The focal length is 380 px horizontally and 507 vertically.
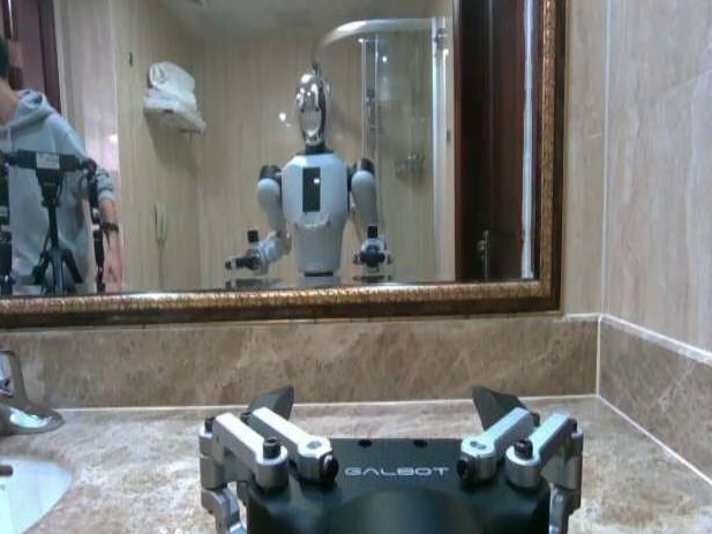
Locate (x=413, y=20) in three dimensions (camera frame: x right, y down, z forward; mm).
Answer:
(377, -1201, 2450)

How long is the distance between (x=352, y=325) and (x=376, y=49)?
2.10 metres

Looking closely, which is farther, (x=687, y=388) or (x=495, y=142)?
(x=495, y=142)

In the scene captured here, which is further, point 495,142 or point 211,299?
point 495,142

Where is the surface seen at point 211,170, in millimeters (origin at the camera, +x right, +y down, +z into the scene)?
(-1232, -619, 3256)

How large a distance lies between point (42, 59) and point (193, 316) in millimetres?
2246

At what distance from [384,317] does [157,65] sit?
2.53 metres

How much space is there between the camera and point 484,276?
1845 millimetres

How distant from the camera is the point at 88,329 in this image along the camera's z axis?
0.77 metres

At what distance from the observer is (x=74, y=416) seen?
752mm

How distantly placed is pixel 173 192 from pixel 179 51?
0.82m

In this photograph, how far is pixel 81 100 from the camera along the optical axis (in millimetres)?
2217

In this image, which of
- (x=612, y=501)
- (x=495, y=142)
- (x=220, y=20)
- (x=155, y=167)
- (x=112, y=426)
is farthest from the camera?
(x=220, y=20)

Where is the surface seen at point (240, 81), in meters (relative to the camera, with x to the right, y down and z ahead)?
(-0.986, -1.191, 3.260)

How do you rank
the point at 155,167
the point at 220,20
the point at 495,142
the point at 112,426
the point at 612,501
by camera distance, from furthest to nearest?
the point at 220,20, the point at 155,167, the point at 495,142, the point at 112,426, the point at 612,501

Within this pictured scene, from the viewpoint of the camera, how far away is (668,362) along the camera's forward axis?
562 millimetres

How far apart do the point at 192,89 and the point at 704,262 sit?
2989 mm

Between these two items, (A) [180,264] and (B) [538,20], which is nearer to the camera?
(B) [538,20]

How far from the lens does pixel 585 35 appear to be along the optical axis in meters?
0.72

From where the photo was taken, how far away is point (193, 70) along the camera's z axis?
3.19 meters

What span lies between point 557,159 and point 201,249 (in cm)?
307.5

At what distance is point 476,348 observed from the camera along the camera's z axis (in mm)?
742

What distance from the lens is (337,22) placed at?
311.8cm
